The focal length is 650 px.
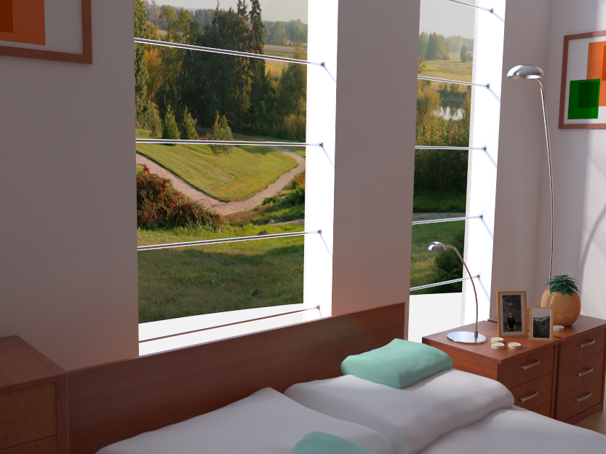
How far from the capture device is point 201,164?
15.2 ft

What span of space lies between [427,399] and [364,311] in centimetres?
55

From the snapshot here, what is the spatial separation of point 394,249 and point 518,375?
0.80m

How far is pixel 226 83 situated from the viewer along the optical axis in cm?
466

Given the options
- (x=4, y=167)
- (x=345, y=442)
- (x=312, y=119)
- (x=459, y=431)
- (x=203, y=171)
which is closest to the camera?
(x=345, y=442)

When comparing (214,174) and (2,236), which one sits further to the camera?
(214,174)

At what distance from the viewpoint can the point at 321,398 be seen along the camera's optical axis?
2.14 meters

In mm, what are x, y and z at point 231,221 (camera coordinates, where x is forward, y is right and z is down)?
(4807, -530, -41)

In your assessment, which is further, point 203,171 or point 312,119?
point 203,171

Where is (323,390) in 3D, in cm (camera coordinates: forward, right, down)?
(216, 7, 55)

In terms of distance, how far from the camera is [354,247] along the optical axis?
9.30 feet

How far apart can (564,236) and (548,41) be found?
3.68 ft

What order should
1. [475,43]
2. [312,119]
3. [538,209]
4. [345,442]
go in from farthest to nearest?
[538,209] > [475,43] > [312,119] > [345,442]

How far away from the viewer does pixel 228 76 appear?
4.66 m

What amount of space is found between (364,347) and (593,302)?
1.71 meters

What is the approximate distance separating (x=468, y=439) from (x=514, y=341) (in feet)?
2.46

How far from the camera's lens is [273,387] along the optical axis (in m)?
2.29

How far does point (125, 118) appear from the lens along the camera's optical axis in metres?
2.10

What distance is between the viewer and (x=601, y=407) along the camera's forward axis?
3.00m

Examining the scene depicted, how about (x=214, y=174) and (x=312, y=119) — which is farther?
(x=214, y=174)

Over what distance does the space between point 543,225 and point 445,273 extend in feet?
6.07

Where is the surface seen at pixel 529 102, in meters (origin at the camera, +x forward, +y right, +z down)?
(3.61, 1.27, -0.70)

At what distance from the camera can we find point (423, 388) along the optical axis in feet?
7.16
